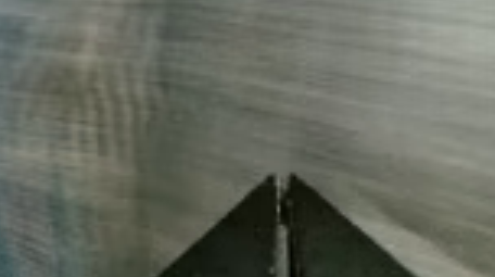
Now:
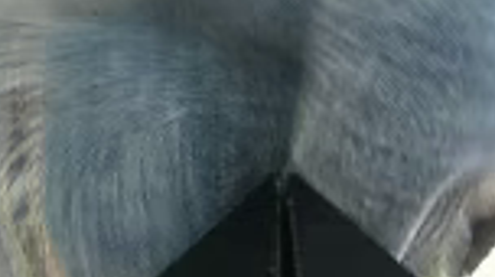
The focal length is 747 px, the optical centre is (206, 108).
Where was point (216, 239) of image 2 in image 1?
on the gripper
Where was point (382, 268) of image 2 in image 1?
on the gripper
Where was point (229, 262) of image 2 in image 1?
on the gripper
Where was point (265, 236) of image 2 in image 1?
on the gripper
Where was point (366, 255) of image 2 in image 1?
on the gripper
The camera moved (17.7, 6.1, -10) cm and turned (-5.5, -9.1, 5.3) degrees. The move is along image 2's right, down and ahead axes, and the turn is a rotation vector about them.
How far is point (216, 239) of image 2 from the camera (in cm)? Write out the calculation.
Same point in image 1: it moves with the camera, so can't triangulate
Depth ≈ 12.9 cm
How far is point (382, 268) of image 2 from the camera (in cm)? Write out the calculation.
Same point in image 1: it moves with the camera, so can't triangulate
Depth ≈ 11.7 cm
